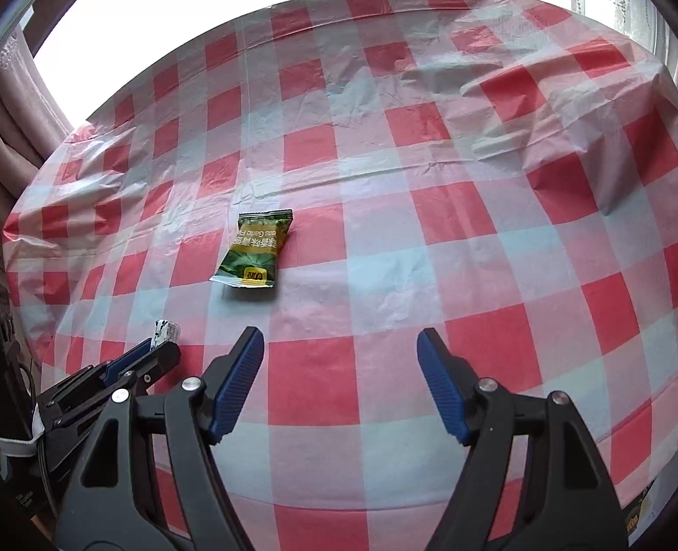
Q1. What is the depth value of the green packet at (255,254)? Tell me briefly.
A1. I'd estimate 0.191 m.

Q2. What distance separates the candy at (166,331) from the green packet at (255,254)? Tell me briefly.
A2. Best guess: 0.090 m.

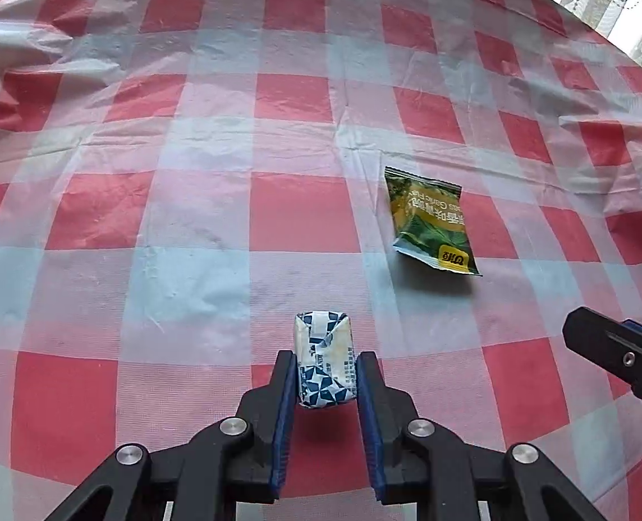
Q3. What is the depth value of the point at (499,95)? Tell me briefly.
A3. I'd estimate 0.287 m.

Q4. What distance separates the green snack packet at (429,230) from the small white-and-blue wrapped candy at (323,359)? Tell me briefly.
A4. Best guess: 0.098 m.

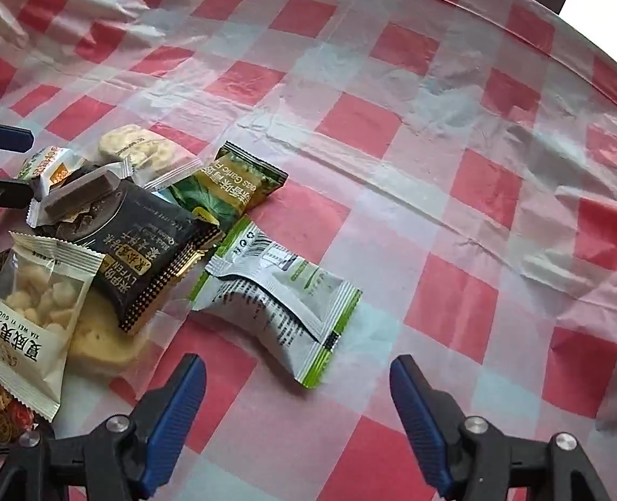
Q5. What is the depth value of the black packet at (153,250)? Tell me briefly.
A5. I'd estimate 0.133 m.

Q6. What distance separates the silver-and-green packet at (283,293) from the black packet at (153,250)? Tell me briefly.
A6. Best guess: 0.061 m.

